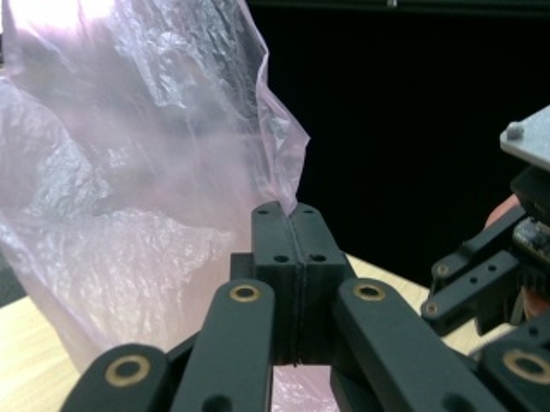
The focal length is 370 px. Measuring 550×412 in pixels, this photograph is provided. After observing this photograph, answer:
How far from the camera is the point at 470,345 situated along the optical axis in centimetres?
46.1

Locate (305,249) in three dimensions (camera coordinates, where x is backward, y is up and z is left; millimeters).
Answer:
(-86, -10, -7)

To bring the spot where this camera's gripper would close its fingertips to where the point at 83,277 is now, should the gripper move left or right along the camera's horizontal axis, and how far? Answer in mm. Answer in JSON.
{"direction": "left", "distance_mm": 75}

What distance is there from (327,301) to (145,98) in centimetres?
9.9

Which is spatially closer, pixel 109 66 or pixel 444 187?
pixel 109 66

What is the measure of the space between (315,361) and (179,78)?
4.23 inches

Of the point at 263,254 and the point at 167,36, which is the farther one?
the point at 167,36

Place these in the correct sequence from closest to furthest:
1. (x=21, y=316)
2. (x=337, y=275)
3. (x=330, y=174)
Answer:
1. (x=337, y=275)
2. (x=21, y=316)
3. (x=330, y=174)

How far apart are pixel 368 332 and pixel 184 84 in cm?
11.0

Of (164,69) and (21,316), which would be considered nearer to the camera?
(164,69)

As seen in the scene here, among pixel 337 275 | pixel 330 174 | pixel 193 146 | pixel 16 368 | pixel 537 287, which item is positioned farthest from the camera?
pixel 330 174

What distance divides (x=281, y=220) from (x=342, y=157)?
37.78 inches

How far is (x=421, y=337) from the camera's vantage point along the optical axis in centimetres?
5.9

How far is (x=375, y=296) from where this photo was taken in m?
0.073

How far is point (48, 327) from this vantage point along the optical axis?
39.0 centimetres

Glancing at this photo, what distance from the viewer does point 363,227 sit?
3.425 feet

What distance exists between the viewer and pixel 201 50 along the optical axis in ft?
0.463

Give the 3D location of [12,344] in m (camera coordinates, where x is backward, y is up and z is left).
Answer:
(-0.363, -0.142, 0.269)

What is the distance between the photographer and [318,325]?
83 millimetres

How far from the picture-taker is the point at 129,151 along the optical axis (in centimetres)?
13.3

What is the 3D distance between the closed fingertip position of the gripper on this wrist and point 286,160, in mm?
23

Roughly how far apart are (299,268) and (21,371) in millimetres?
384

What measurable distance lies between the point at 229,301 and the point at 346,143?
98.6 cm

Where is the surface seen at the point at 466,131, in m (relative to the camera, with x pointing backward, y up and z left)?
(-0.837, 0.163, -0.417)

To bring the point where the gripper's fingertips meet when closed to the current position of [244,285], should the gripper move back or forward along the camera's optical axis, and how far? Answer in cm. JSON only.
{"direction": "back", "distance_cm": 4.1}

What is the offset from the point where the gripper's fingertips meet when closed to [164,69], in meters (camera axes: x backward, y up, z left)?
(-0.024, 0.059, 0.044)

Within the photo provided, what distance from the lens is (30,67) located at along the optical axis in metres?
0.135
